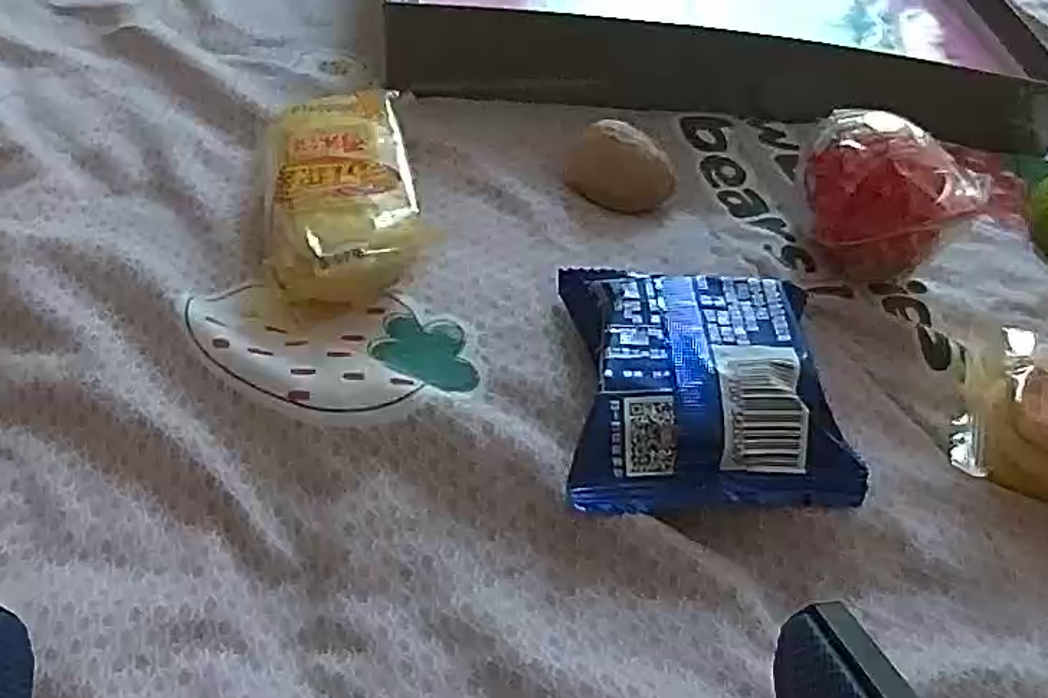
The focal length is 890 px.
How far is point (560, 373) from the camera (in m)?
0.229
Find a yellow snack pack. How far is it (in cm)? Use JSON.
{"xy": [339, 195], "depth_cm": 23.9}
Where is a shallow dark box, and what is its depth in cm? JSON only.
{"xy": [713, 74], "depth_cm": 31.5}
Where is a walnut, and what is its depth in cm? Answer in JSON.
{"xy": [619, 167], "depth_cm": 27.8}
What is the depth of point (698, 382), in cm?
19.9
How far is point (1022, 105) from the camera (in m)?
0.307
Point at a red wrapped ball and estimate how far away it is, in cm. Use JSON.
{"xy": [880, 179], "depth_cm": 22.7}
